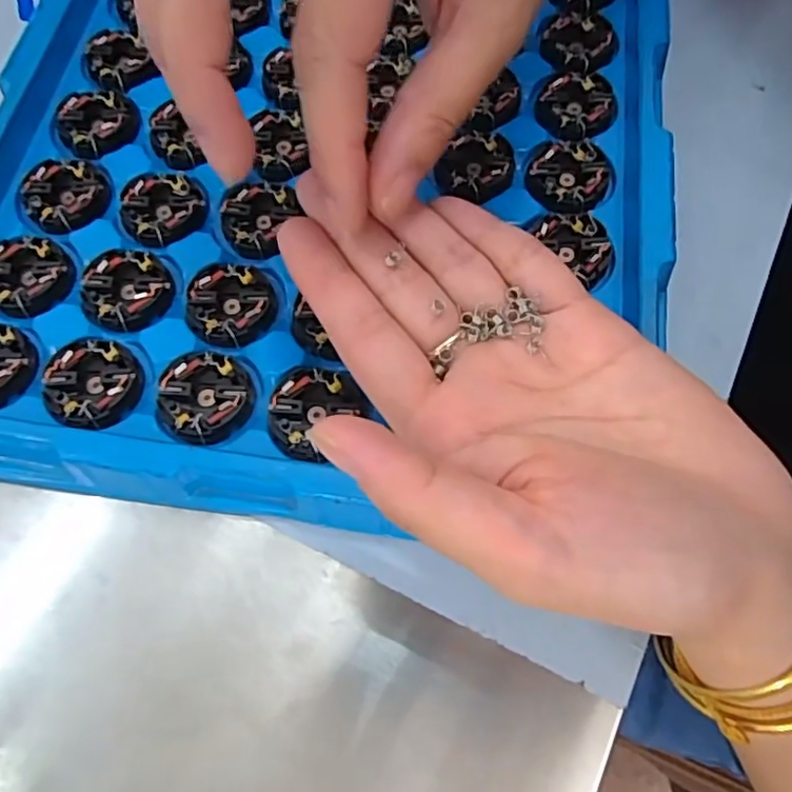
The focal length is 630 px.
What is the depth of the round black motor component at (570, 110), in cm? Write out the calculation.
Edges: (533, 106), (617, 106)
Real span ≈ 3.6 cm
Span in the image = 617 - 533 = 84 px
Distance from the camera = focal length * real span / span in the image = 630 * 3.6 / 84 = 27.0 cm
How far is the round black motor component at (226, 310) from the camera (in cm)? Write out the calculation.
Edges: (185, 305), (278, 305)
Real span ≈ 3.4 cm
Span in the image = 278 - 185 = 93 px
Distance from the camera = focal length * real span / span in the image = 630 * 3.4 / 93 = 23.0 cm
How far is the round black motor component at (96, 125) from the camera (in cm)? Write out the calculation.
Edges: (52, 125), (140, 125)
Real span ≈ 3.7 cm
Span in the image = 140 - 52 = 88 px
Distance from the camera = focal length * real span / span in the image = 630 * 3.7 / 88 = 26.5 cm
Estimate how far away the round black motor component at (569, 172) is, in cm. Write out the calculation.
Edges: (524, 177), (614, 177)
Real span ≈ 3.6 cm
Span in the image = 614 - 524 = 90 px
Distance from the camera = focal length * real span / span in the image = 630 * 3.6 / 90 = 25.2 cm
